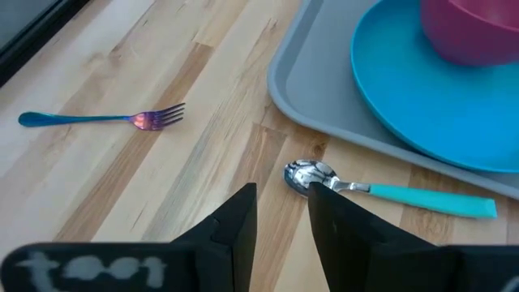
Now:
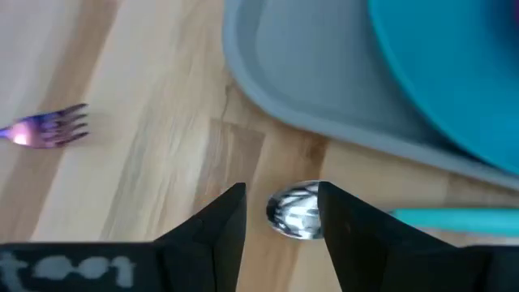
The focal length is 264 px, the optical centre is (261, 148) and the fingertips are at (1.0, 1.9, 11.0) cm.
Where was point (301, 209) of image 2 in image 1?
[306, 170]
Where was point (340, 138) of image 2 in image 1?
[335, 135]
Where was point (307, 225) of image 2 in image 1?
[308, 181]
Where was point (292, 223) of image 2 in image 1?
[300, 178]
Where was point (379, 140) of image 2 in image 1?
[359, 137]
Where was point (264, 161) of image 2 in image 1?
[284, 150]
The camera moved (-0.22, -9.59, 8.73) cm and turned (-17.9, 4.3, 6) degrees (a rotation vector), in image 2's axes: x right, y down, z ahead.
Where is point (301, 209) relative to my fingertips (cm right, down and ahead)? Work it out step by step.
In image 1: (306, 170)
Lens distortion: small
Without the rotation = (306, 170) rotated by (17.9, -4.3, -6) degrees = (284, 83)
Shift in y = 83 - 209 = -126 px
Pixels from centre = 83 - 148 = -65 px
Depth = (focal length · move down - pixels from centre · move ahead) / shift = (264 · (-9.59) - (-65) · 8.73) / (-126) = (-2531.76 - (-567.45)) / (-126) = -1964.31 / (-126) = 15.6 cm
Right of the camera = (x - centre x) · depth / focal length = (301 - 261) · 15.6 / 264 = 2.4 cm
Down from the camera = (y - centre y) · depth / focal length = (209 - 148) · 15.6 / 264 = 3.6 cm
From the fingertips = (right, down, depth) - fingertips = (2.4, 3.6, 15.6) - (1.0, 1.9, 11.0) = (1.4, 1.7, 4.6) cm
Between the fingers? no
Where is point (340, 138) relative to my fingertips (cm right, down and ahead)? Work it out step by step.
In image 1: (335, 135)
Lens distortion: small
Without the rotation = (335, 135) rotated by (17.9, -4.3, -6) degrees = (312, 42)
Shift in y = 42 - 138 = -96 px
Pixels from centre = 42 - 148 = -106 px
Depth = (focal length · move down - pixels from centre · move ahead) / shift = (264 · (-9.59) - (-106) · 8.73) / (-96) = (-2531.76 - (-925.38)) / (-96) = -1606.38 / (-96) = 16.7 cm
Right of the camera = (x - centre x) · depth / focal length = (340 - 261) · 16.7 / 264 = 5.0 cm
Down from the camera = (y - centre y) · depth / focal length = (138 - 148) · 16.7 / 264 = -0.6 cm
From the fingertips = (right, down, depth) - fingertips = (5.0, -0.6, 16.7) - (1.0, 1.9, 11.0) = (4.0, -2.5, 5.7) cm
Between the fingers? no
